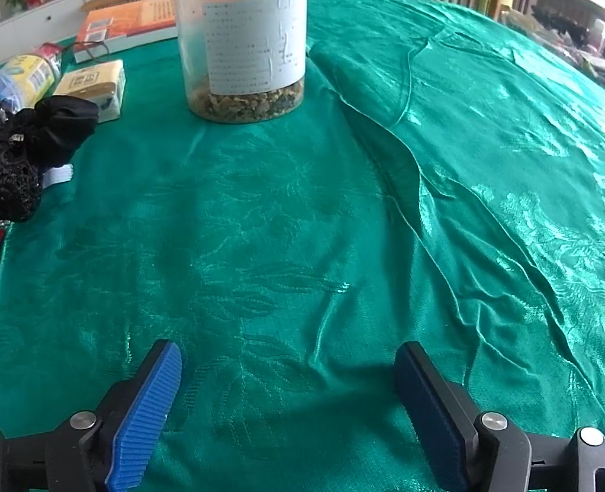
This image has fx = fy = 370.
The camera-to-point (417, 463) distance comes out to 9.7 centimetres.
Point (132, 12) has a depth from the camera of 36.3 centimetres.
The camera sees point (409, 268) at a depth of 14.6 centimetres.
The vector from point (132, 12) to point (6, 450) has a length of 49.0 centimetres.
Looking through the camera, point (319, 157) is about 19.6 centimetres away.
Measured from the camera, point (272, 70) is 19.9 centimetres away.
